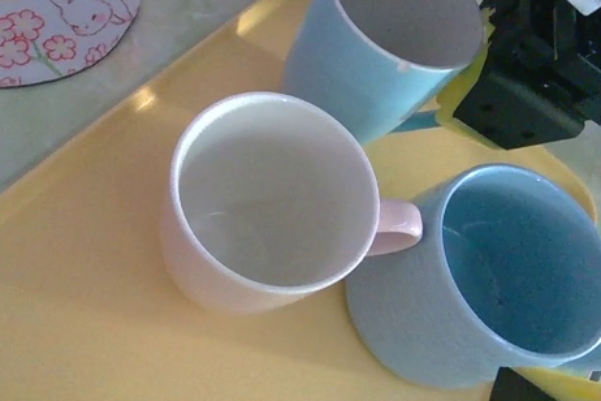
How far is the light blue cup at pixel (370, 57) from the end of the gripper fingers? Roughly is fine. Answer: 17 cm
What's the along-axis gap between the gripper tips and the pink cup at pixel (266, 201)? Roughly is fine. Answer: 16 cm
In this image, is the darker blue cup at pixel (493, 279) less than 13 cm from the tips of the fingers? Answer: no
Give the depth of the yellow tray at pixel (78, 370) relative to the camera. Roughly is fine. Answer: 24 cm
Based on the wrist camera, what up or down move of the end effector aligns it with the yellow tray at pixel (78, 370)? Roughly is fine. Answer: 12 cm down
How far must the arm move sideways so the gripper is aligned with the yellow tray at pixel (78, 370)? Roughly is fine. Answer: 8 cm to the left
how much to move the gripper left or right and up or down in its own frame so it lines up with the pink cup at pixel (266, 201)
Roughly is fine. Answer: 1 cm to the right; 6 cm down
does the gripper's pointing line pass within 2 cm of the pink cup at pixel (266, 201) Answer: no
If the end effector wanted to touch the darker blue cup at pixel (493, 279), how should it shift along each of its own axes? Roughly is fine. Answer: 15 cm to the right; 12 cm down; 18 cm forward
